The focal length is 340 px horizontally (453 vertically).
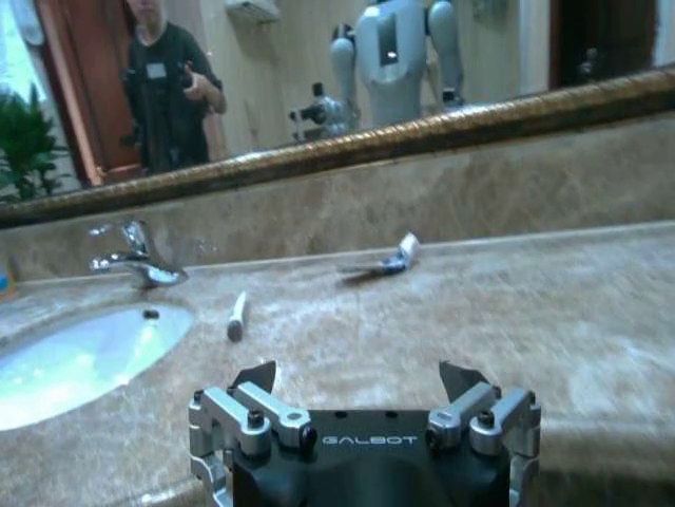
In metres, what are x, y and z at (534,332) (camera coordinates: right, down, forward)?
(0.216, 0.062, 0.381)

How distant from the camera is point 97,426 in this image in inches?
15.51

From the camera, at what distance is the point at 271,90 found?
2.868 meters

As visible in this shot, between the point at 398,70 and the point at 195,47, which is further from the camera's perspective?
the point at 195,47

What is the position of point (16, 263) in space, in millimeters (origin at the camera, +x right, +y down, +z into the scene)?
(-1009, 13, 1056)

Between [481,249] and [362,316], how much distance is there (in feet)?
0.806

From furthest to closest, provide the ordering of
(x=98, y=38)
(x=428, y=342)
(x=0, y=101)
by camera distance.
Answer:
(x=98, y=38)
(x=0, y=101)
(x=428, y=342)

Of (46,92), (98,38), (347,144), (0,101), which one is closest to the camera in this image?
(347,144)

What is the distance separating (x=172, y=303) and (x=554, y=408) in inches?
27.14

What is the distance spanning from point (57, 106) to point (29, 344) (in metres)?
1.312

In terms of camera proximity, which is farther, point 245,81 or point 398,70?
point 245,81

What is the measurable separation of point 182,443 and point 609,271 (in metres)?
0.541

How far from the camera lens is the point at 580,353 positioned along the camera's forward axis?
339 millimetres

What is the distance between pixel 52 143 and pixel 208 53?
1.165 metres

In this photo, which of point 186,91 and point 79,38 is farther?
point 79,38

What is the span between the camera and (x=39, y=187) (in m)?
1.199

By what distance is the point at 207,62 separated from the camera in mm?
1722

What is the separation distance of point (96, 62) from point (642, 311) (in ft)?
9.256

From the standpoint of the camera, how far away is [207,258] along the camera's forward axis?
81.5cm

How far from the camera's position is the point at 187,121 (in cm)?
166.1

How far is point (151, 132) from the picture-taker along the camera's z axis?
5.316 ft

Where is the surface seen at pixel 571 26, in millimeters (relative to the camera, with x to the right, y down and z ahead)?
(925, -696, 1367)

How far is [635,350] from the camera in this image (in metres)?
0.326
